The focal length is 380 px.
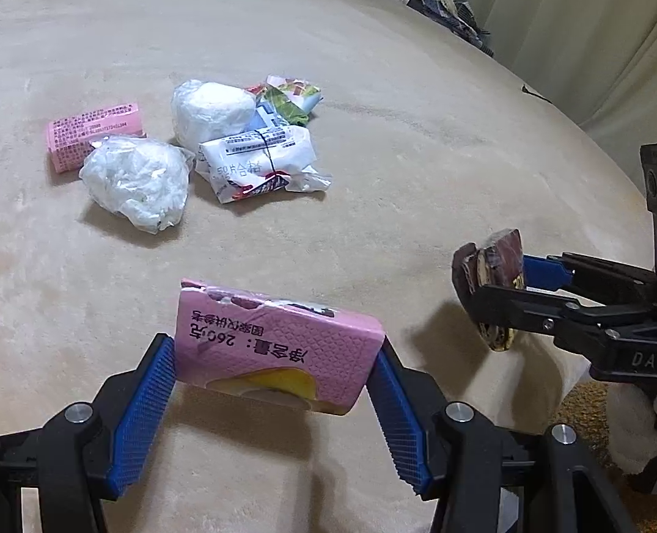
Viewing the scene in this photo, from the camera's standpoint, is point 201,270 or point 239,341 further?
point 201,270

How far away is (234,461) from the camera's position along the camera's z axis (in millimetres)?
142

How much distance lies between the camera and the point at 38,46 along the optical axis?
260 mm

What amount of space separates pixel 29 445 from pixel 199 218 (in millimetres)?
169

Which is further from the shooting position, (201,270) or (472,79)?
(472,79)

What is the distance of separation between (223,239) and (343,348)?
0.125 metres

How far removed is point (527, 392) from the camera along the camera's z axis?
0.781 ft

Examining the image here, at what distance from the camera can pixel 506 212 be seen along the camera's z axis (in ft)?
1.132

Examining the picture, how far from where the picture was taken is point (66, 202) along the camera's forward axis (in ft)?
0.589

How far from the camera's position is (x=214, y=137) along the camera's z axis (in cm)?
20.9

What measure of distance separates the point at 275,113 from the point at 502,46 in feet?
5.693

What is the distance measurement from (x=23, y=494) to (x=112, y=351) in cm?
7.9

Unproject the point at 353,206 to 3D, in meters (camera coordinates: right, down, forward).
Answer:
(0.018, -0.043, 0.268)

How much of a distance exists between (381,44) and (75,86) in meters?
0.490

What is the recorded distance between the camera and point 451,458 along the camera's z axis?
7.1 cm

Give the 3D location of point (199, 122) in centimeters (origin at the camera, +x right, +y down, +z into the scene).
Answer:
(-7.4, -8.5, 20.1)

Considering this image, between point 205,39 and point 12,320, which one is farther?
point 205,39

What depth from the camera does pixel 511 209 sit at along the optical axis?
35.2cm

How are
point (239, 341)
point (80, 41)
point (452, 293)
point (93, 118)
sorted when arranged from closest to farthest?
1. point (239, 341)
2. point (93, 118)
3. point (452, 293)
4. point (80, 41)

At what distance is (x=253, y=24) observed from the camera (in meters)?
0.448

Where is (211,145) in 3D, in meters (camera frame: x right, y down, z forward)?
(-0.067, -0.070, 0.202)

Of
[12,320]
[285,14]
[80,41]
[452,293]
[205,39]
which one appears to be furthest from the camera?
[285,14]

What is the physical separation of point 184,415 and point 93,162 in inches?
5.16
